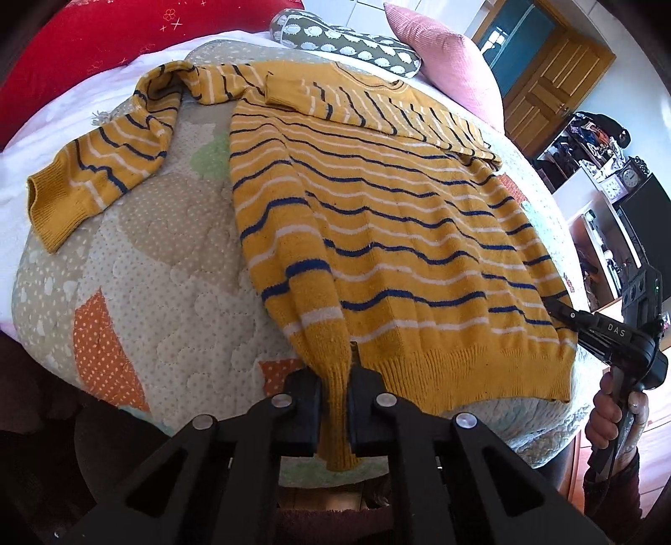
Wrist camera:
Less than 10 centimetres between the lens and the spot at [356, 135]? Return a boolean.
false
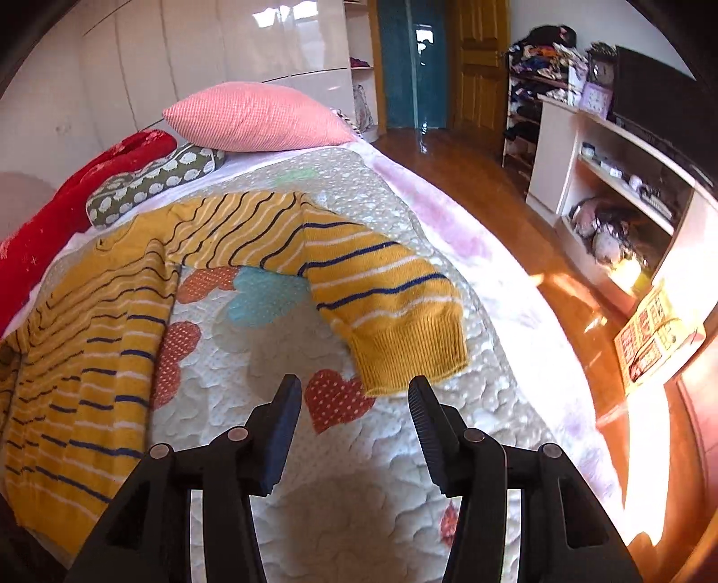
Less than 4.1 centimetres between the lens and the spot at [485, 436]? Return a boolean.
false
